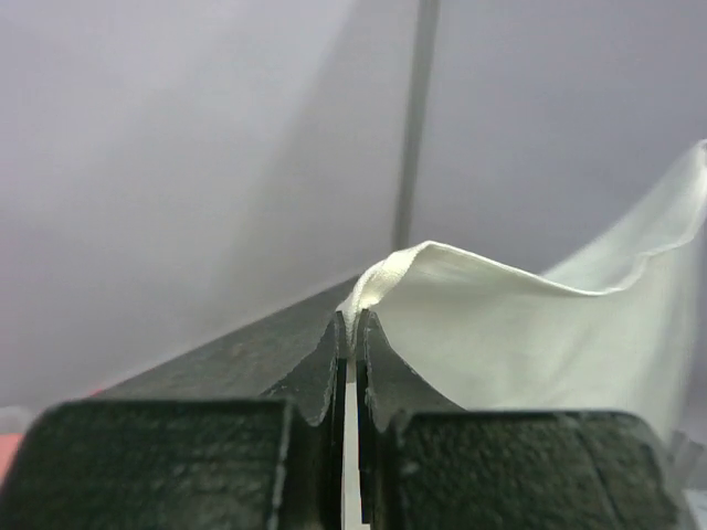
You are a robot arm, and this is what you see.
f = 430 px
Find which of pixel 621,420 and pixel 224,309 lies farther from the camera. pixel 224,309
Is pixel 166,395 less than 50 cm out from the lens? No
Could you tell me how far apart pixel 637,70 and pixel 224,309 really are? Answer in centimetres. 87
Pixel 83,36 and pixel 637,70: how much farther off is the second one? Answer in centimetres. 9
